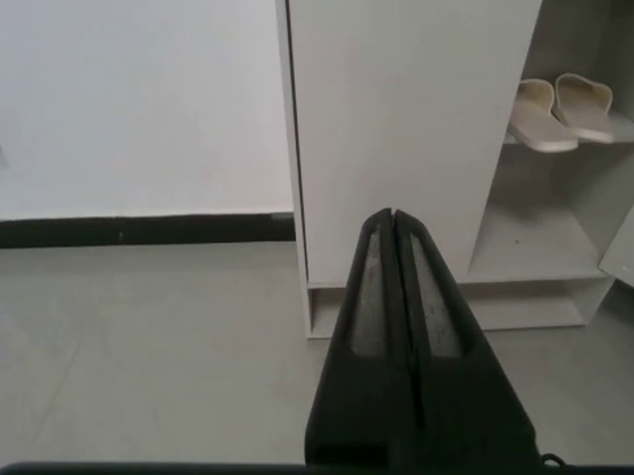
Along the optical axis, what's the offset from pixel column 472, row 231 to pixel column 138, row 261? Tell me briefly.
Close to 35.3 cm.
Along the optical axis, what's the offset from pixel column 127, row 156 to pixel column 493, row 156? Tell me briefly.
Close to -34.7 cm.
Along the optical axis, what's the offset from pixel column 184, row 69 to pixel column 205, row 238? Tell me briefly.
Close to 23.2 cm.
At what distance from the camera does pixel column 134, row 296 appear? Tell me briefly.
About 93.3 cm from the camera.
